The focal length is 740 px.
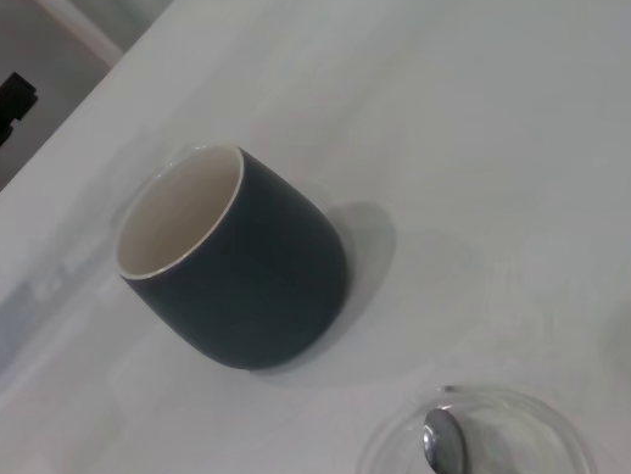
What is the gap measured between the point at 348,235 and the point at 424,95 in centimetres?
9.5

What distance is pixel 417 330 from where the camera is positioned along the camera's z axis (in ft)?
1.027

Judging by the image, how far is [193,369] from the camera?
388 mm

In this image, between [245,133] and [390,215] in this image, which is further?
[245,133]

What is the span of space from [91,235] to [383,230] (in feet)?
0.911

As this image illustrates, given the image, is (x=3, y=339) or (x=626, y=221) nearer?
(x=626, y=221)

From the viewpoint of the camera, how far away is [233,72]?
1.886ft

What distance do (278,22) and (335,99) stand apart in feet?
0.487

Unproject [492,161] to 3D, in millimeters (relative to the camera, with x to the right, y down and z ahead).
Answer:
(84, -36, 346)

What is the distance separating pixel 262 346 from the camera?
33.5cm

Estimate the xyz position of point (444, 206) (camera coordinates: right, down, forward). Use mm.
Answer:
(61, -14, 348)

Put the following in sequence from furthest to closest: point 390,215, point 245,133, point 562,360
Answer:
1. point 245,133
2. point 390,215
3. point 562,360

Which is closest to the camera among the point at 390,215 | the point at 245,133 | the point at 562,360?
the point at 562,360

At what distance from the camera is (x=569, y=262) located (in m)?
0.289

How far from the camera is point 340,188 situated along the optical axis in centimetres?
40.3

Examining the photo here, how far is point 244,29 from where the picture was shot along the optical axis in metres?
0.612

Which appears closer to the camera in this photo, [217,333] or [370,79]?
[217,333]

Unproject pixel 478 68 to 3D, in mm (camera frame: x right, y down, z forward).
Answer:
(87, -90, 393)

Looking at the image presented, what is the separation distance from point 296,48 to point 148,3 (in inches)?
22.56

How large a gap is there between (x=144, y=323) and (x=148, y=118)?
24.0 cm

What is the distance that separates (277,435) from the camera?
32.6cm

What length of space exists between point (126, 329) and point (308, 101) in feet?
0.600

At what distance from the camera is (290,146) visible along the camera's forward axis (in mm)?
460
